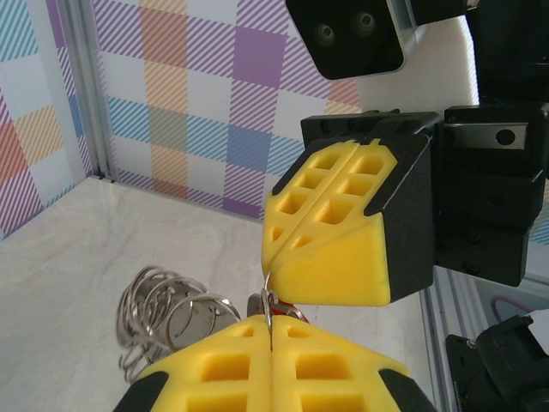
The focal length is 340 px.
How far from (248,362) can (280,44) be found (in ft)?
1.882

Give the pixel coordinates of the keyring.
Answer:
(167,313)

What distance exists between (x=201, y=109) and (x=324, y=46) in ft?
1.832

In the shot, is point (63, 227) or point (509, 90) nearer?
point (509, 90)

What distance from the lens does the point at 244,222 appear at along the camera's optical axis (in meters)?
0.681

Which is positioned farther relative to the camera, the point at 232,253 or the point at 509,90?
the point at 232,253

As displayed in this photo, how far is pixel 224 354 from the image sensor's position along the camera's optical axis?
71 mm

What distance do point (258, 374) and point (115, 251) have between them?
576 mm

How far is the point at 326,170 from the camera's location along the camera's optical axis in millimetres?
129

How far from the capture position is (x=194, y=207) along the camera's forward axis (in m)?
0.697

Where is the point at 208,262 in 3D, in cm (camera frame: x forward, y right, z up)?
(58.5, -10.5, -9.5)

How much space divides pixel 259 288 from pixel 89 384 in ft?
0.866

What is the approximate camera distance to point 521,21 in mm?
150

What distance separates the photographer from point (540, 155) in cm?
11.5

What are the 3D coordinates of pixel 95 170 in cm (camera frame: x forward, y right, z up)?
(77.0, -40.0, 8.4)

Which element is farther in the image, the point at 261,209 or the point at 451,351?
the point at 261,209

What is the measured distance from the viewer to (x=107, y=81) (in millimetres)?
673

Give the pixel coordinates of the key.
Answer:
[290,311]

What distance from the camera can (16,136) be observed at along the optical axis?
0.562 m
